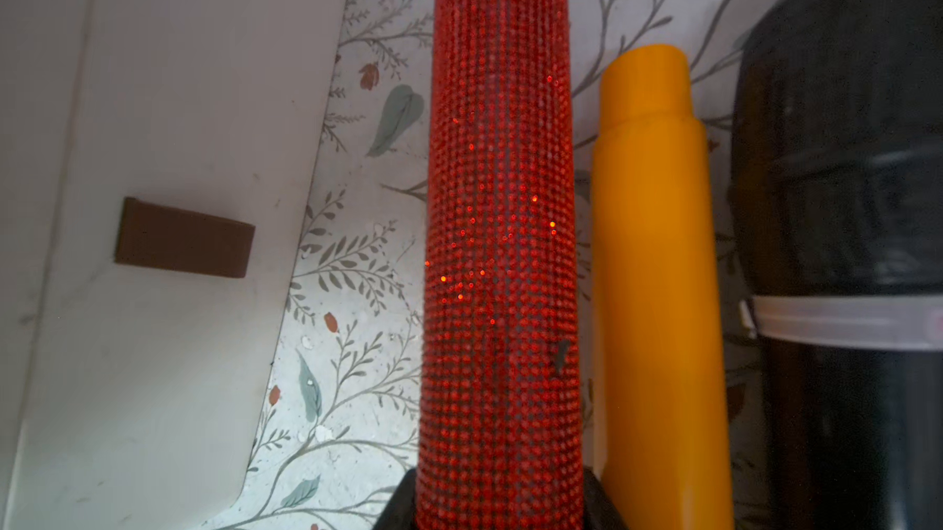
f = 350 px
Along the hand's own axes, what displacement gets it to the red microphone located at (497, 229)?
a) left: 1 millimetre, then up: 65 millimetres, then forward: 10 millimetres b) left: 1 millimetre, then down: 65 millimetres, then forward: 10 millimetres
a
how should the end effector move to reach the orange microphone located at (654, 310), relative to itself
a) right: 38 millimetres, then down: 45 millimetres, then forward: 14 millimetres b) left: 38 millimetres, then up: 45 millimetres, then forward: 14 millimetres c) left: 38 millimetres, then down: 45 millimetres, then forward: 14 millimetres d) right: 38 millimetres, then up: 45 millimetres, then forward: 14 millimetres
d
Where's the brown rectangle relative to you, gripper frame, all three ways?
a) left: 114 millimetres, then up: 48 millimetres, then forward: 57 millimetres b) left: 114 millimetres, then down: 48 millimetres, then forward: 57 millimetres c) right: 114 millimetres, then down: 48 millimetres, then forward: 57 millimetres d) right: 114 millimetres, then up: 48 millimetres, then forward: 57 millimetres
a
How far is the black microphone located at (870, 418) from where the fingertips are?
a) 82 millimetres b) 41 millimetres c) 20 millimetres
a
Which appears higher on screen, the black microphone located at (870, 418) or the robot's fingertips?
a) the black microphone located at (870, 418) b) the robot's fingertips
a
